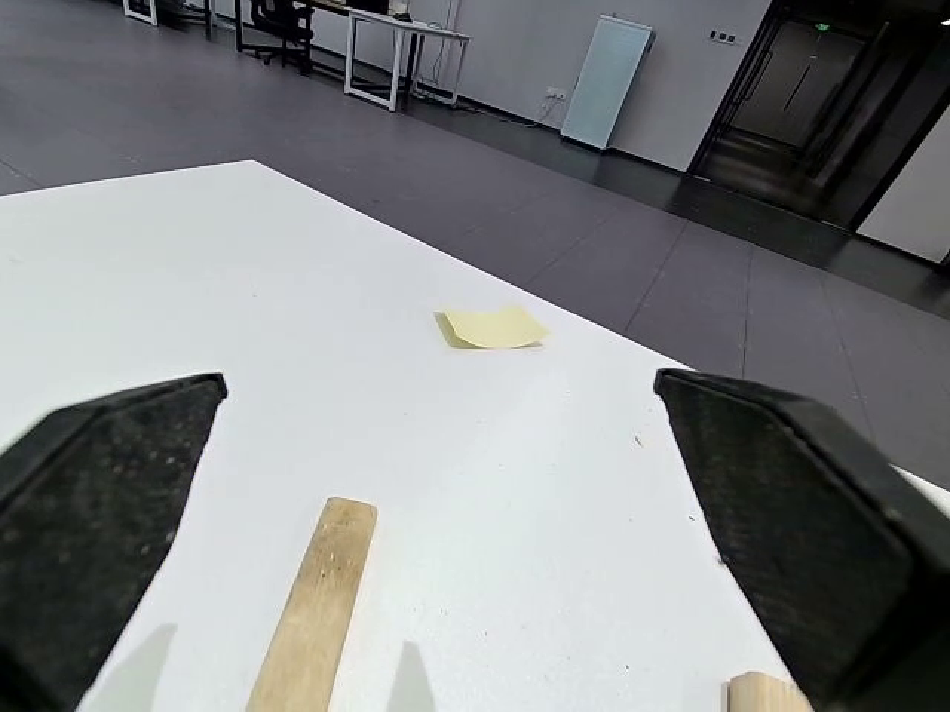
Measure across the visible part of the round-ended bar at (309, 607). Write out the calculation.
Physical size ≈ 2.5 cm
Opposite edges: (286, 600), (350, 621)
Size in the image = √((350 − 286)² + (621 − 600)²) = 67 px
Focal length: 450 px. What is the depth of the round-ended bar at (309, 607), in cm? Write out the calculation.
Distance = focal length × physical size ÷ size in the image = 450 × 2.5 ÷ 67 = 16.8 cm
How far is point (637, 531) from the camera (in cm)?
24.5
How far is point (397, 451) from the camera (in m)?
0.251
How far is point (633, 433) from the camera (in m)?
0.312
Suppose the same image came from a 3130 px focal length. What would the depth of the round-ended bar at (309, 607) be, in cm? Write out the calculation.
Distance = focal length × physical size ÷ size in the image = 3130 × 2.5 ÷ 67 = 116.8 cm
